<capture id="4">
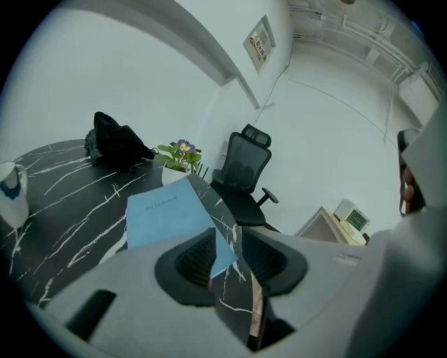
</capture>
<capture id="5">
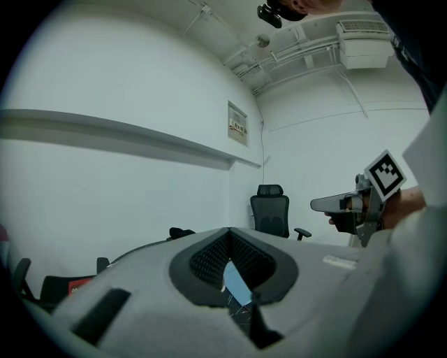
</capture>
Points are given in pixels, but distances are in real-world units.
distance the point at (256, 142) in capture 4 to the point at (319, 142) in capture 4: 82.8 centimetres.
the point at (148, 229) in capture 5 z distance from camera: 63.4 centimetres.
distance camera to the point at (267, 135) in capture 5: 173.7 centimetres.
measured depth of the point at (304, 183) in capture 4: 117.3 centimetres.
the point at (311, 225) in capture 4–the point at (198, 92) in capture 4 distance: 193.1 centimetres.
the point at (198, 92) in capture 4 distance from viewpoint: 68.4 centimetres.
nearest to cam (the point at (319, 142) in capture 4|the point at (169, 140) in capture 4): The point at (169, 140) in capture 4.
